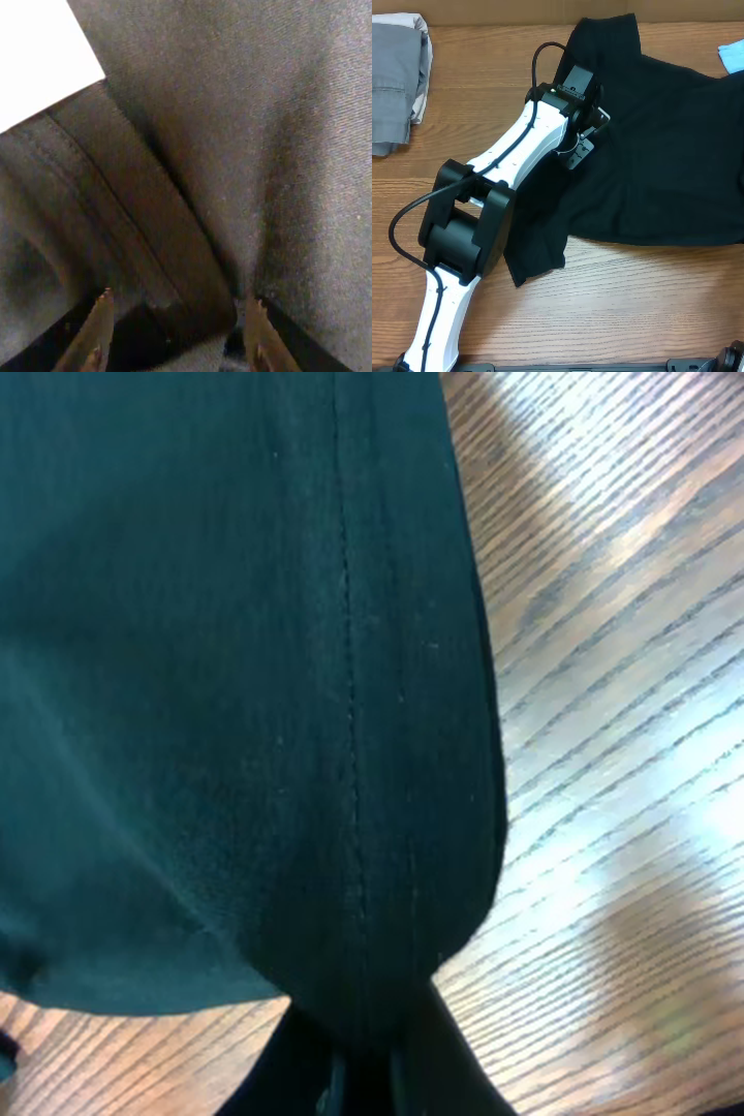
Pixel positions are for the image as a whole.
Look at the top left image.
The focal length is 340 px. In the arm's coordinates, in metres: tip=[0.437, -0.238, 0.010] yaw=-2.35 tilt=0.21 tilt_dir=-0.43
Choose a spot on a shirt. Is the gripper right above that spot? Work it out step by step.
Shirt: pixel (345, 155)
Where the gripper would land: (179, 292)
Gap right in the image ≈ 0.046 m
Gap up in the image ≈ 0.041 m
Image right, in the arm's axes = (cos(yaw), sin(yaw)) = (cos(-2.35), sin(-2.35)) = (-0.703, -0.711)
Image up, in the arm's axes = (-sin(yaw), cos(yaw)) = (0.711, -0.703)
Move = gap right × image right + gap up × image up = 0.046 × (-0.703, -0.711) + 0.041 × (0.711, -0.703) = (-0.003, -0.062) m
Goal = tip + move = (0.437, -0.238) + (-0.003, -0.062) = (0.434, -0.300) m
Length of the move = √((-0.003)² + (-0.062)²) = 0.062 m
Lined up (within 0.02 m)? 0.062 ≥ 0.02, so no
